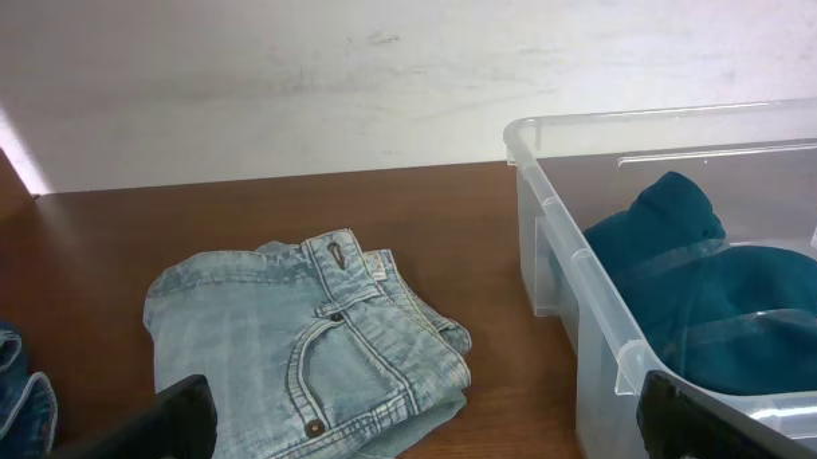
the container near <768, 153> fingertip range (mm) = 398
